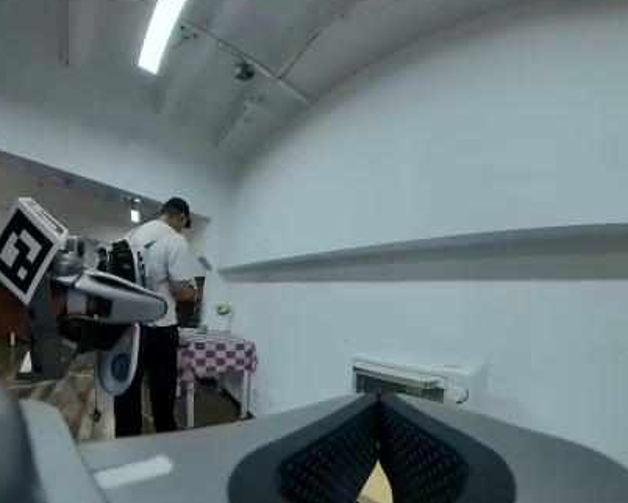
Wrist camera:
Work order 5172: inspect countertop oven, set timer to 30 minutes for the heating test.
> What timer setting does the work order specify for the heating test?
30 minutes
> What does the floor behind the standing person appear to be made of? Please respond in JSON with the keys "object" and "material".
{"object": "floor", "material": "wood or wood-look planks"}
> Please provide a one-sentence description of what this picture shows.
A person wearing a cap, a white shirt and a backpack stands in a white-walled room beside a table with a checkered covering, while a white toaster oven and dark gripper fingers appear in the foreground.
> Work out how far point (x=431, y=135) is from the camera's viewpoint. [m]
approx. 1.017 metres
